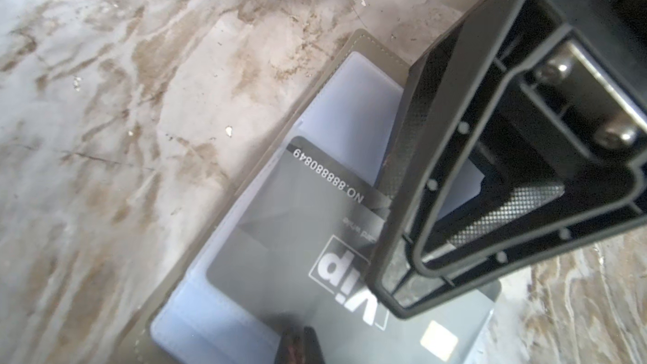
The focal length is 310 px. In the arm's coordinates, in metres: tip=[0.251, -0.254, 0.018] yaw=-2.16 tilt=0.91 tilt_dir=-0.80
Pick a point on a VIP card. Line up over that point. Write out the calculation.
VIP card: at (293, 246)
Going straight down, the gripper lands at: (291, 343)
Offset right in the picture ≈ -0.003 m
Offset up in the picture ≈ 0.027 m
Picture right, in the arm's axes = (cos(yaw), sin(yaw)) = (cos(-2.16), sin(-2.16)) = (-0.556, -0.831)
Picture up, in the arm's axes = (-sin(yaw), cos(yaw)) = (0.831, -0.556)
Move = offset right · picture right + offset up · picture up = -0.003 · (-0.556, -0.831) + 0.027 · (0.831, -0.556) = (0.024, -0.013) m
Goal = tip + move = (0.251, -0.254) + (0.024, -0.013) = (0.275, -0.267) m
Distance to move = √(0.024² + (-0.013)²) = 0.027 m
Lined up before moving (within 0.02 m)? 0.027 ≥ 0.02, so no
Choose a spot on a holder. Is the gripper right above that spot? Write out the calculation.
Holder: at (197, 340)
Going straight down, the gripper lands at: (291, 343)
Offset right in the picture ≈ -0.030 m
Offset up in the picture ≈ 0.002 m
Picture right, in the arm's axes = (cos(yaw), sin(yaw)) = (cos(-2.16), sin(-2.16)) = (-0.556, -0.831)
Picture up, in the arm's axes = (-sin(yaw), cos(yaw)) = (0.831, -0.556)
Move = offset right · picture right + offset up · picture up = -0.030 · (-0.556, -0.831) + 0.002 · (0.831, -0.556) = (0.018, 0.024) m
Goal = tip + move = (0.251, -0.254) + (0.018, 0.024) = (0.269, -0.230) m
Distance to move = √(0.018² + 0.024²) = 0.030 m
Lined up (within 0.02 m)? 0.030 ≥ 0.02, so no
